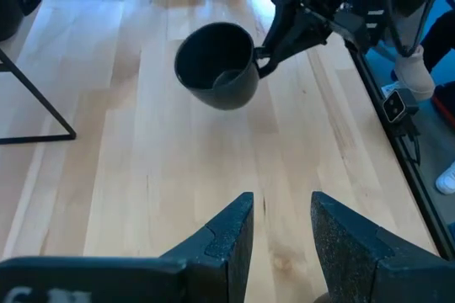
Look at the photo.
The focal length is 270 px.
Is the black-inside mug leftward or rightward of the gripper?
Going by the photo, left.
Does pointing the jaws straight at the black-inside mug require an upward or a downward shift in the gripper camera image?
Up, toward the black-inside mug.
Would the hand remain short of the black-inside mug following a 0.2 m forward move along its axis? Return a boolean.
true
